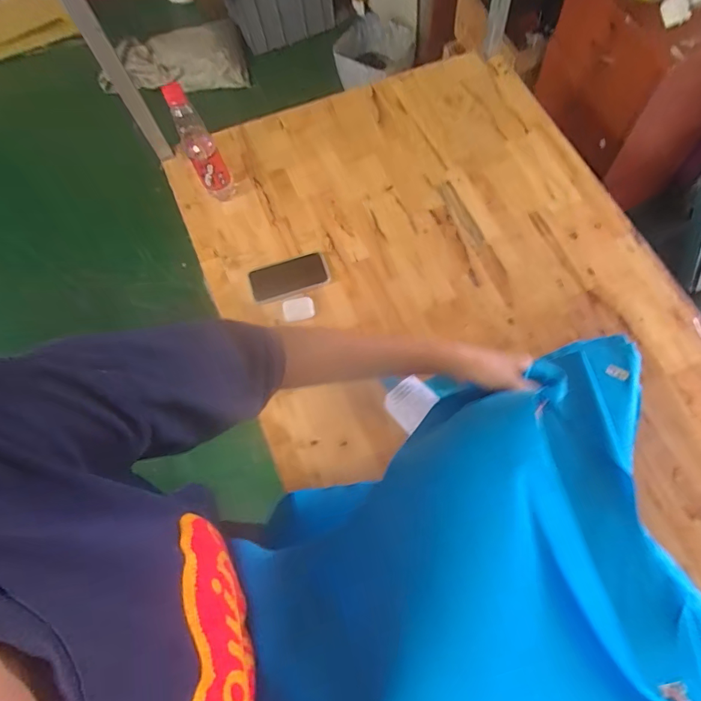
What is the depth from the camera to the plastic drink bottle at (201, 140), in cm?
76.5
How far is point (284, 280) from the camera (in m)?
0.80
